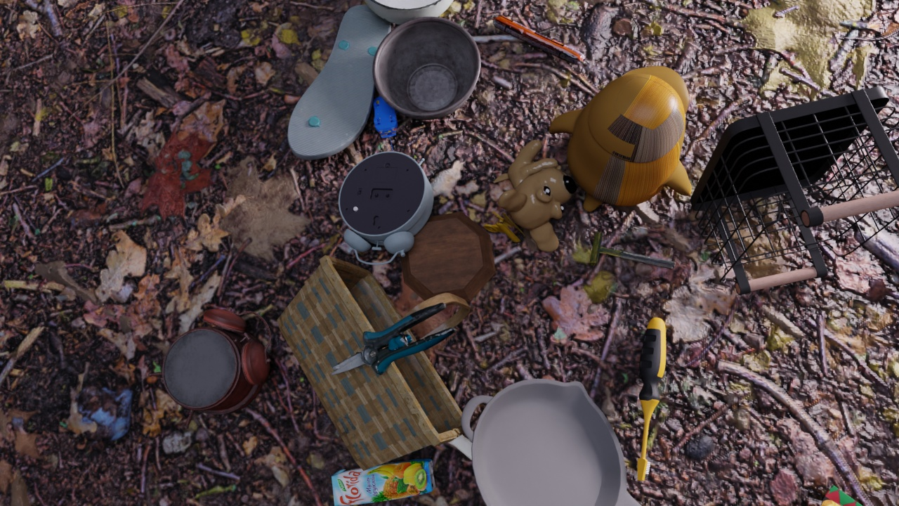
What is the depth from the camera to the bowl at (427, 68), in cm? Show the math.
Edge pixels: (373, 68), (480, 68)
True size parallel to the image plane ≈ 14.8 cm
Size in pixels = 480 - 373 = 107 px
Focal length ≈ 640 px
Distance = focal length · true size / size in pixels = 640 · 14.8 / 107 = 88.5 cm
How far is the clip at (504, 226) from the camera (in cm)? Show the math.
Edge pixels: (483, 225), (520, 241)
True size parallel to the image plane ≈ 5.4 cm
Size in pixels = √((520 - 483)² + (241 - 225)²) = 40 px
Distance = focal length · true size / size in pixels = 640 · 5.4 / 40 = 86.4 cm
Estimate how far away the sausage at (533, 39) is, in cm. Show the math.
Edge pixels: (493, 20), (582, 61)
True size parallel to the image plane ≈ 13.8 cm
Size in pixels = √((582 - 493)² + (61 - 20)²) = 98 px
Distance = focal length · true size / size in pixels = 640 · 13.8 / 98 = 90.1 cm
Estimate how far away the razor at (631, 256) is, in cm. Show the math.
Edge pixels: (590, 255), (673, 262)
True size parallel to the image plane ≈ 10.8 cm
Size in pixels = √((673 - 590)² + (262 - 255)²) = 83 px
Distance = focal length · true size / size in pixels = 640 · 10.8 / 83 = 83.3 cm
